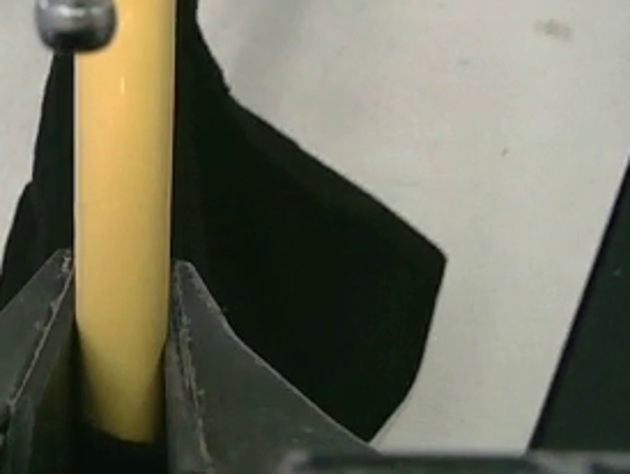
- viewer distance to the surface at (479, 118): 19.3 inches
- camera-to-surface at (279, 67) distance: 19.6 inches
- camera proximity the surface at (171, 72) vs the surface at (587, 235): the surface at (171, 72)
